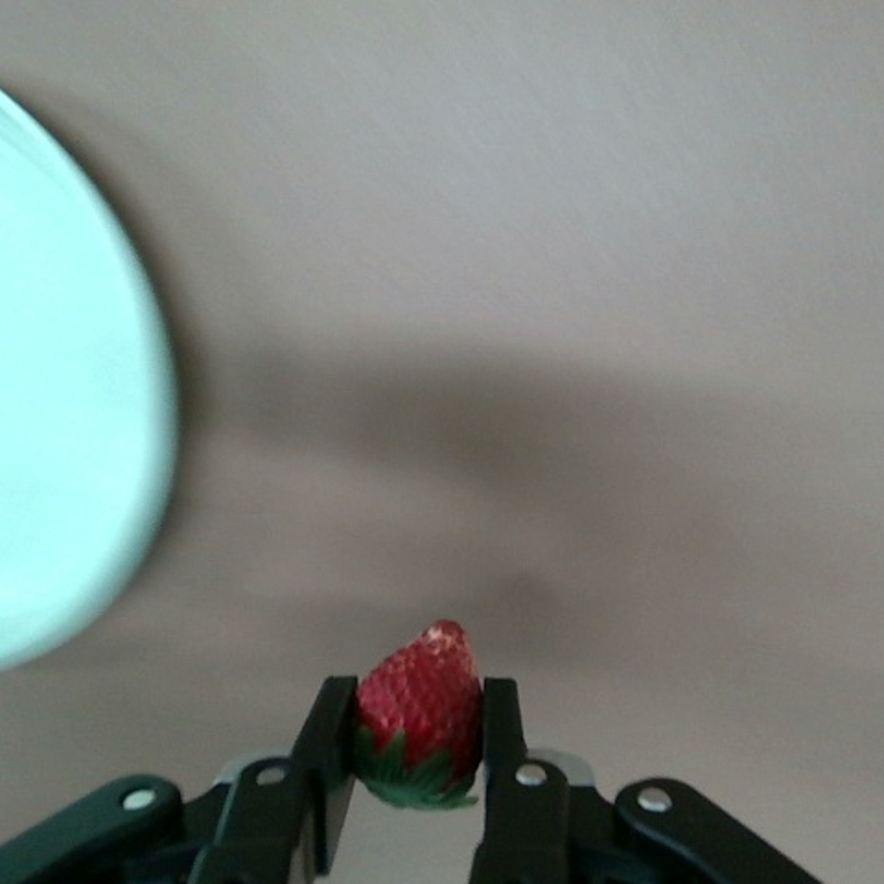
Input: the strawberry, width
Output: 26 millimetres
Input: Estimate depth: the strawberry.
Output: 138 millimetres
